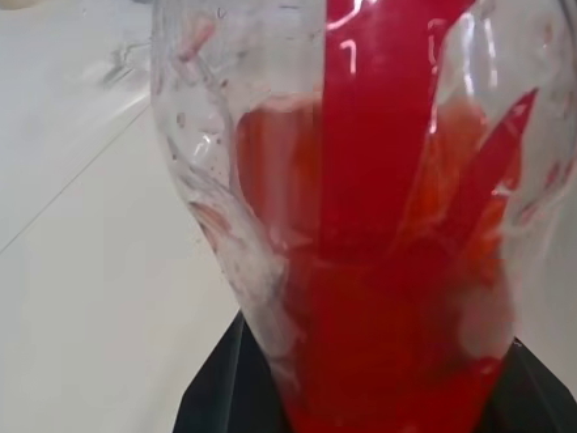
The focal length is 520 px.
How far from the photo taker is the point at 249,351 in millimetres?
69

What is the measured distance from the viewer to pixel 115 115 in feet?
1.154

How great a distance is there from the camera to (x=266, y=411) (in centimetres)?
6.1

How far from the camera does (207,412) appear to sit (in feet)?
0.203

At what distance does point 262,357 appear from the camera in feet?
0.221

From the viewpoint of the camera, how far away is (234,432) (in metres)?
0.059

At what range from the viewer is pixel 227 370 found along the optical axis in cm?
6.7

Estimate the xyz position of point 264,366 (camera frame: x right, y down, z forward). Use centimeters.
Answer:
(-0.3, 2.0, 6.6)

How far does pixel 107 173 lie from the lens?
0.298 metres

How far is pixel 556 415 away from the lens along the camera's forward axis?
62mm
